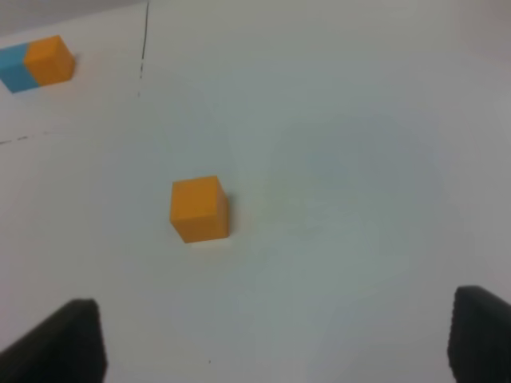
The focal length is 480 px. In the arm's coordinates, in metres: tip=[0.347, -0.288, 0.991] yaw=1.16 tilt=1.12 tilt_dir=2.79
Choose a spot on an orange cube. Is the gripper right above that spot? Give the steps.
Orange cube: pixel (200, 203)
Where the gripper would land: below the image
Error right in the image ≈ -0.057 m
Error up in the image ≈ 0.167 m
Image right, in the arm's axes = (cos(yaw), sin(yaw)) = (cos(1.16), sin(1.16)) = (0.399, 0.917)
Image up, in the arm's axes = (-sin(yaw), cos(yaw)) = (-0.917, 0.399)
Move = error right · image right + error up · image up = -0.057 · (0.399, 0.917) + 0.167 · (-0.917, 0.399) = (-0.176, 0.014) m
New position = tip + move = (0.347, -0.288) + (-0.176, 0.014) = (0.171, -0.274) m
Distance to move = √((-0.176)² + 0.014²) = 0.177 m
Lined up (within 0.02 m)? 0.177 ≥ 0.02, so no
